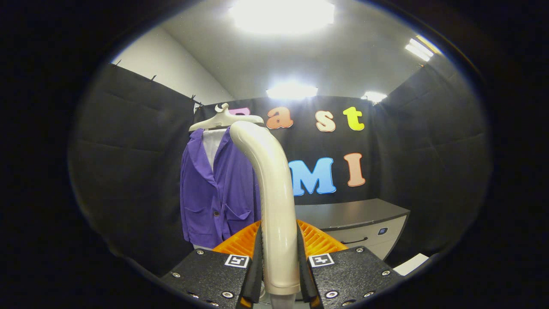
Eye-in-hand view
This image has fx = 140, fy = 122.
depth from camera for the spot at pixel x=220, y=232
I need it in cm. Return JSON.
Answer:
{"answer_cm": 39.6}
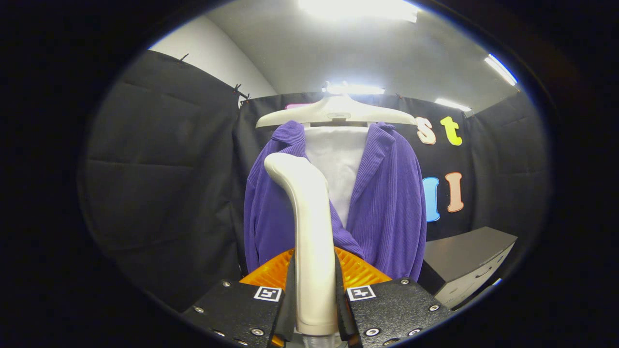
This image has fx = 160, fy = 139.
depth from camera for the spot at pixel x=250, y=280
I need it in cm. Return JSON.
Answer:
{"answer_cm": 7.7}
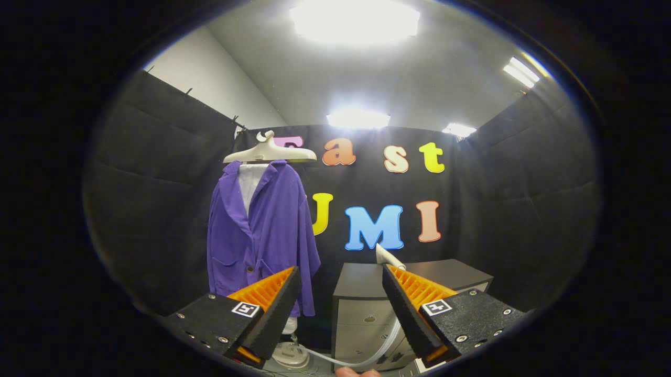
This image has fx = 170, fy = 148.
depth from camera for the spot at pixel x=371, y=291
I need it in cm. Return JSON.
Answer:
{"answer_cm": 41.3}
